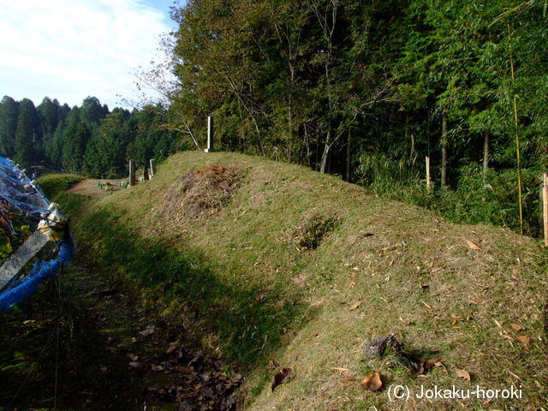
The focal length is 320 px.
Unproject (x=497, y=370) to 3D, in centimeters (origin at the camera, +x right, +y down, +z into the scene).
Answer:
(151, 112, 214)

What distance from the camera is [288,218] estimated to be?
5066 mm

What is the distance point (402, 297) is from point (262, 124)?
744 centimetres

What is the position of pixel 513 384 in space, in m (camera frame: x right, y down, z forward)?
(1.54, 1.16, 2.04)

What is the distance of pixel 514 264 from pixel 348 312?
65.4 inches

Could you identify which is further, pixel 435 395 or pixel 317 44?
pixel 317 44

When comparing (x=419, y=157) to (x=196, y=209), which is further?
(x=419, y=157)

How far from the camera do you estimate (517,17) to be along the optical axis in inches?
135

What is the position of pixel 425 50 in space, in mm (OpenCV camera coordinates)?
(3499, -3578, 7324)

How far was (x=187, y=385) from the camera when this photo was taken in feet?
10.6

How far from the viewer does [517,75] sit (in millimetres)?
3752

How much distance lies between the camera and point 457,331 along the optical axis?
2.51 meters

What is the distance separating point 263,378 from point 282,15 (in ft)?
27.8

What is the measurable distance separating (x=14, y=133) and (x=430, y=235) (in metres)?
72.3

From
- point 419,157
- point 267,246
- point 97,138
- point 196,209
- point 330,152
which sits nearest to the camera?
point 267,246

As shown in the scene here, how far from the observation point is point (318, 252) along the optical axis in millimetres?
4312

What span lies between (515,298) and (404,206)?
2.27 metres

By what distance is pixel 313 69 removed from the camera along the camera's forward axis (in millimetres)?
8891

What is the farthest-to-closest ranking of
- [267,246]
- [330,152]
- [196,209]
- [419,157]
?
1. [330,152]
2. [419,157]
3. [196,209]
4. [267,246]

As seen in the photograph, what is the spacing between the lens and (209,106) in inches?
429

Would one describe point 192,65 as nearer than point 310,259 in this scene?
No

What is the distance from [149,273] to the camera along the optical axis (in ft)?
17.5

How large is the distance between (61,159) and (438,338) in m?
55.2
